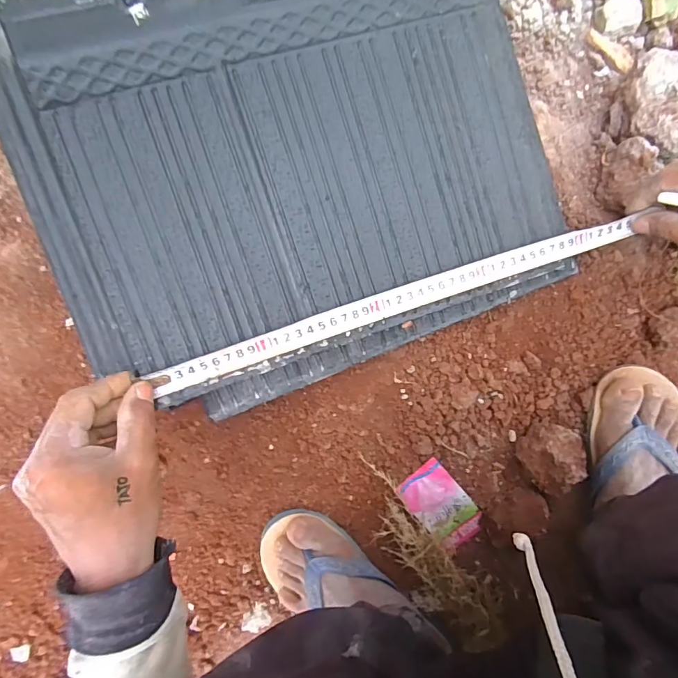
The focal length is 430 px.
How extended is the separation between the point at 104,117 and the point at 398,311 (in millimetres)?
271

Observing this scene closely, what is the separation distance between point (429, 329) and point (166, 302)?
0.231 m

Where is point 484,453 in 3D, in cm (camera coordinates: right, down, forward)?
(17.0, 13.2, 48.9)

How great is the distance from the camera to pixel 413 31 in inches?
13.78

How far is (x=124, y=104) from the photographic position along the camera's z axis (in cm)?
33.0

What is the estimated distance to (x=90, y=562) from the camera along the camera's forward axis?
285mm

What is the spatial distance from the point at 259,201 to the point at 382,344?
0.544 ft

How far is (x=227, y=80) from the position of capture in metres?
0.338

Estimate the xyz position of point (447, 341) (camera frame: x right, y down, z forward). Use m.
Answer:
(0.120, 0.003, 0.461)

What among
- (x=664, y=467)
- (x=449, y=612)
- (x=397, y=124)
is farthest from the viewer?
(x=449, y=612)

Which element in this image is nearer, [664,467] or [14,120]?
[14,120]

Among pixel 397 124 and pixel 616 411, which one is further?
pixel 616 411

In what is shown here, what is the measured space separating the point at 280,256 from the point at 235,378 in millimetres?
106

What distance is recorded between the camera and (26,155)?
335 mm

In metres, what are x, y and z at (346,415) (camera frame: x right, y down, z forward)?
(0.010, 0.082, 0.469)

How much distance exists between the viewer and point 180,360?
353 millimetres

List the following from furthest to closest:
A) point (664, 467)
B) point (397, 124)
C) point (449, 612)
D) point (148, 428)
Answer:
point (449, 612) > point (664, 467) > point (397, 124) > point (148, 428)

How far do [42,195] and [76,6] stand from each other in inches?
5.47

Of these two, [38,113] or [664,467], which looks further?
[664,467]

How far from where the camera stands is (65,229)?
342 mm

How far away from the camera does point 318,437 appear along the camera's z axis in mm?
478

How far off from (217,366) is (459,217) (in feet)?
0.795

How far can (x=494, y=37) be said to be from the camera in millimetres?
356
